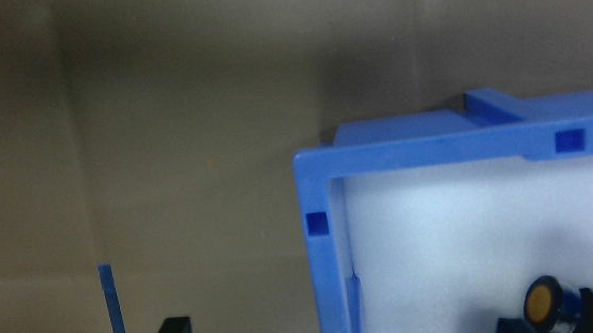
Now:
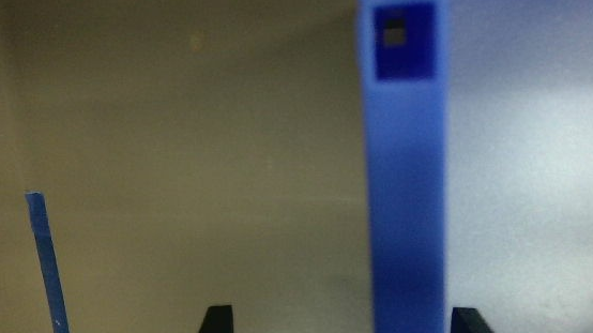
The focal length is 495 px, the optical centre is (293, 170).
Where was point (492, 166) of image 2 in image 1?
[398, 226]
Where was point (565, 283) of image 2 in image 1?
[449, 291]
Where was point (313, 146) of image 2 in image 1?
[289, 220]
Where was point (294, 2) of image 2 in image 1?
[270, 136]
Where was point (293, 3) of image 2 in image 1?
[269, 136]
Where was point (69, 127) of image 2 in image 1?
[127, 220]
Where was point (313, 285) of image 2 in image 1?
[296, 308]
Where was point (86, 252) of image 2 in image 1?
[141, 300]
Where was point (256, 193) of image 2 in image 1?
[255, 252]
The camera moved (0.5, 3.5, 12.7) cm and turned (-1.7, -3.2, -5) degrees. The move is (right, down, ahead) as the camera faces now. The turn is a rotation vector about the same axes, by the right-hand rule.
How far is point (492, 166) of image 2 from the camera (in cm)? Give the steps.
Match in image 1: (398, 226)
Lens distortion: small
Without the rotation = (398, 226) rotated by (1.7, 3.2, 5) degrees = (422, 222)
Shift in x = 422 - 492 = -70 px
Pixels from centre = 422 - 293 = 129 px
Depth = (focal length · move right - pixels from centre · move ahead) / shift = (495 · 0.5 - 129 · 12.7) / (-70) = (247.5 - 1638.3) / (-70) = -1390.8 / (-70) = 19.9 cm
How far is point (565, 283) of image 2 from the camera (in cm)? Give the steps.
Match in image 1: (449, 291)
Lens distortion: small
Without the rotation = (449, 291) rotated by (1.7, 3.2, 5) degrees = (468, 292)
Shift in x = 468 - 565 = -97 px
Pixels from centre = 468 - 293 = 175 px
Depth = (focal length · move right - pixels from centre · move ahead) / shift = (495 · 0.5 - 175 · 12.7) / (-97) = (247.5 - 2222.5) / (-97) = -1975 / (-97) = 20.4 cm
